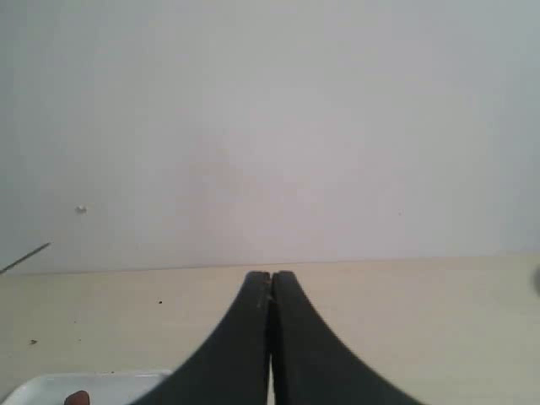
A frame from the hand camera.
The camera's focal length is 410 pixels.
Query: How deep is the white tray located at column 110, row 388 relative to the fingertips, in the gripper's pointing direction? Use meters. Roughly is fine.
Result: That'd be 0.26m.
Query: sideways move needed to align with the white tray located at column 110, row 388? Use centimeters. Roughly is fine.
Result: Something like 17cm left.
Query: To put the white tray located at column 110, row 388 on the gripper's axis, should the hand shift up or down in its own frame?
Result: It's down in the gripper's frame.
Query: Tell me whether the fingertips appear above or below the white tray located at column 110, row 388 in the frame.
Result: The fingertips appear above the white tray located at column 110, row 388 in the frame.
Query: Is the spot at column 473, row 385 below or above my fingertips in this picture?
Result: In the picture, the spot at column 473, row 385 is below the fingertips.
